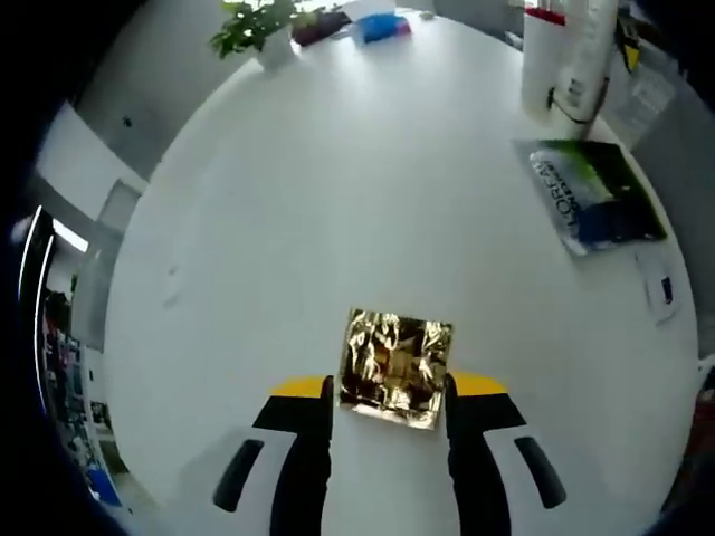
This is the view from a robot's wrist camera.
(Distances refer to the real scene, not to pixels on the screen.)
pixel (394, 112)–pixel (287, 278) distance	0.198 metres.
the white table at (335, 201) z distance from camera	0.180 metres.
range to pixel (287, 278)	0.166 metres.
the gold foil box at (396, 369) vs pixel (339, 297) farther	Pixel (339, 297).
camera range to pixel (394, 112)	0.208 metres.
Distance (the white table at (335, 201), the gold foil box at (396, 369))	0.131 metres.
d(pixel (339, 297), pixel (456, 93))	0.255 metres.
